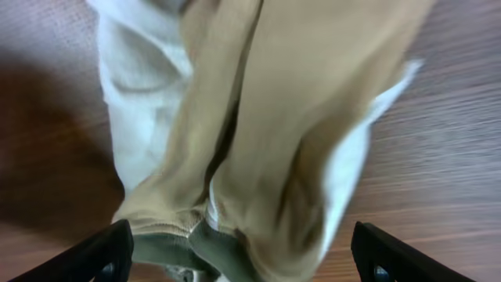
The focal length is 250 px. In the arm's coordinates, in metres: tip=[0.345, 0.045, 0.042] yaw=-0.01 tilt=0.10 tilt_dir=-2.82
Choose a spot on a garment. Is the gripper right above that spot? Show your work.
Garment: at (246, 81)
Where the gripper would land: (257, 165)
Offset right in the image ~ -0.006 m
Offset up in the image ~ 0.044 m
Image right, in the arm's axes = (cos(yaw), sin(yaw)) = (cos(-0.01), sin(-0.01)) = (1.000, -0.010)
Image up, in the arm's axes = (-sin(yaw), cos(yaw)) = (0.010, 1.000)
Move = offset right * image right + offset up * image up = -0.006 * (1.000, -0.010) + 0.044 * (0.010, 1.000) = (-0.006, 0.044) m
Target = tip + move = (0.345, 0.045) + (-0.006, 0.044) = (0.339, 0.089) m
Distance to move = sqrt((-0.006)**2 + 0.044**2) = 0.044 m
Lined up (within 0.02 m)? 0.044 >= 0.02, so no
